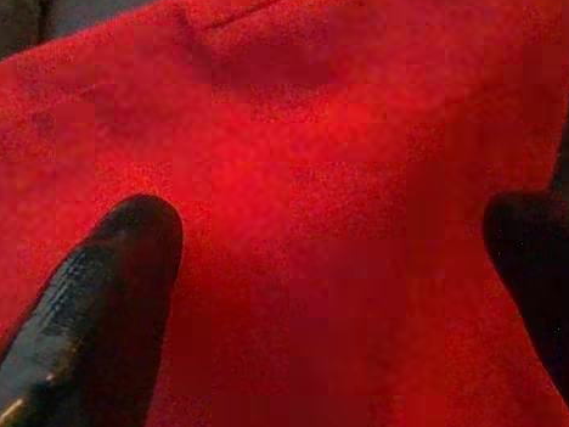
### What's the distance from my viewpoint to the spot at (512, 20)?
Maybe 10.6 cm.

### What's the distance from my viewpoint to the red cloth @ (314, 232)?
Maybe 10.7 cm.

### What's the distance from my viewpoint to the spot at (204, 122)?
Maybe 11.5 cm.

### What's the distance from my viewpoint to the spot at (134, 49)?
Maybe 11.8 cm.

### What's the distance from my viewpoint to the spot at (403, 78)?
Maybe 10.9 cm.

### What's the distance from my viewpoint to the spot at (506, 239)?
Maybe 9.4 cm.

